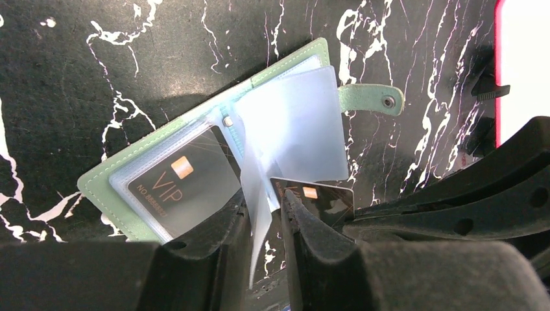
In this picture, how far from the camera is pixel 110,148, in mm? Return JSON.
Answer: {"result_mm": 134}
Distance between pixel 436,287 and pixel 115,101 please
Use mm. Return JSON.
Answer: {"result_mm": 138}
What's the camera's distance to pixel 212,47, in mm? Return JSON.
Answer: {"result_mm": 143}
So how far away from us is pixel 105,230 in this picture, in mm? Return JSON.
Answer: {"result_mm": 149}
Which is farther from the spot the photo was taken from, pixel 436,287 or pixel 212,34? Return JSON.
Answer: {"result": "pixel 212,34"}
